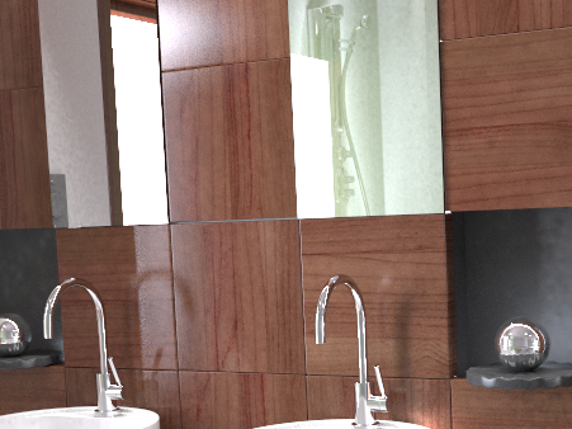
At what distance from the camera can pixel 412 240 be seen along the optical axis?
216 cm

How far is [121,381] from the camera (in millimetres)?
2516

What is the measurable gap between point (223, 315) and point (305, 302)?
0.20m

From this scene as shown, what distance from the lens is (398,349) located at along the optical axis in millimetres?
2178

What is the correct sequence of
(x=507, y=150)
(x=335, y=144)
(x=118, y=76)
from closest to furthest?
(x=507, y=150), (x=335, y=144), (x=118, y=76)

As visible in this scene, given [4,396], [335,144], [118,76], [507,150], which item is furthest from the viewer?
[4,396]

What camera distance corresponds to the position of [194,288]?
2.41 meters

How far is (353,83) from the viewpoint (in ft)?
7.25

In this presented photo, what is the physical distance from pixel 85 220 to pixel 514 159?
100 centimetres

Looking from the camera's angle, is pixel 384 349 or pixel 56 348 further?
pixel 56 348

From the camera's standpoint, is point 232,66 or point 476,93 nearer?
point 476,93

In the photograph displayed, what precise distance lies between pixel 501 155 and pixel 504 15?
25cm

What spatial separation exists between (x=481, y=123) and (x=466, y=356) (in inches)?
18.4

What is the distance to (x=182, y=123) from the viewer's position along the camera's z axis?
2.41 meters

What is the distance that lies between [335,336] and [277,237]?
0.24 metres

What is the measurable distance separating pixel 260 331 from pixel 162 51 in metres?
0.63

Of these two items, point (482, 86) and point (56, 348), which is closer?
point (482, 86)

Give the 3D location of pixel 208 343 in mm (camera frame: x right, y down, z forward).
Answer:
(-165, 275, 2397)

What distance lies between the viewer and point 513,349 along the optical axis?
6.56 feet

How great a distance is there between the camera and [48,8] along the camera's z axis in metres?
2.58

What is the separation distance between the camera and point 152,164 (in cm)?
245

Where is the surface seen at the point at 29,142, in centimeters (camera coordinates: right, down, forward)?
(-58, -16, 262)

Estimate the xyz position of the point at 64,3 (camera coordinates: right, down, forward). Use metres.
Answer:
(-0.48, -0.46, 2.55)
